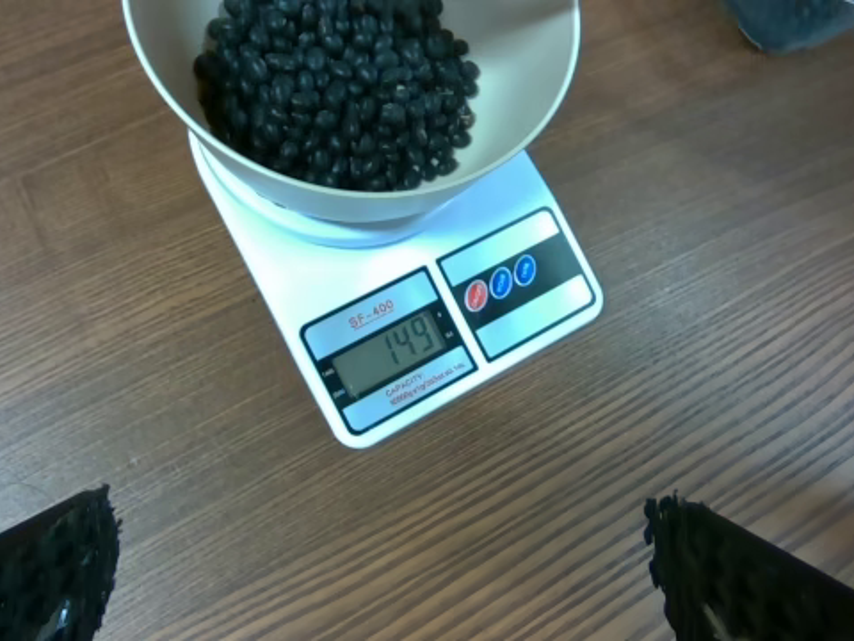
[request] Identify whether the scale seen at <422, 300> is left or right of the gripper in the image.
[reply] right
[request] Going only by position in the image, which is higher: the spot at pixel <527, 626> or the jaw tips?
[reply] the jaw tips
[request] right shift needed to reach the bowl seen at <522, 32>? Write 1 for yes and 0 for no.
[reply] 1
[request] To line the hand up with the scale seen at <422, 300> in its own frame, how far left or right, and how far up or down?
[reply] right: 1.1 centimetres, then down: 3.9 centimetres
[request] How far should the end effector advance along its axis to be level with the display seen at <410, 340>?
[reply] 17.0 centimetres
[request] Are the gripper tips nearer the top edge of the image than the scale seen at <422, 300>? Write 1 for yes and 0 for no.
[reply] 0
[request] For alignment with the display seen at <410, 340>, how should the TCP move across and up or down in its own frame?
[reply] right: 0.5 centimetres, then down: 5.6 centimetres
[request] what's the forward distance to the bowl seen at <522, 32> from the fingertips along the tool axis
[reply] 21.4 centimetres
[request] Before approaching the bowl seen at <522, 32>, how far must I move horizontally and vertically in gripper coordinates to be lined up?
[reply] right: 5.4 centimetres, then up: 7.5 centimetres
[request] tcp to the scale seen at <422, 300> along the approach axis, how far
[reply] 18.0 centimetres
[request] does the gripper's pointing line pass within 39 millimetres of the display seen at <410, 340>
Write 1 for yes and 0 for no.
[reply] 0
